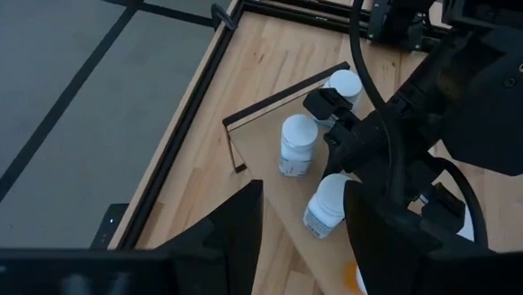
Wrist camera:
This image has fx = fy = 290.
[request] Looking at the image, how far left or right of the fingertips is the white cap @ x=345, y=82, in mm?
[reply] 64 millimeters to the right
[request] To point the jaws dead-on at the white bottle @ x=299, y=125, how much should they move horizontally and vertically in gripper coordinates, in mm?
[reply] 8 millimeters to the right, 32 millimeters down
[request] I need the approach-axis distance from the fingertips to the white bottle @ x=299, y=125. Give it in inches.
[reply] ~8.1 inches
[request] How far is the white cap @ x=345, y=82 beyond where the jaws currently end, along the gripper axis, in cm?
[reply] ~25.4 centimeters
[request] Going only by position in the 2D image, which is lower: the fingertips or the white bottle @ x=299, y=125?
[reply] the fingertips
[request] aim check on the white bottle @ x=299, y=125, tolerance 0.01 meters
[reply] no
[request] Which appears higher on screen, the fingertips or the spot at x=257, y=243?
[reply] the fingertips
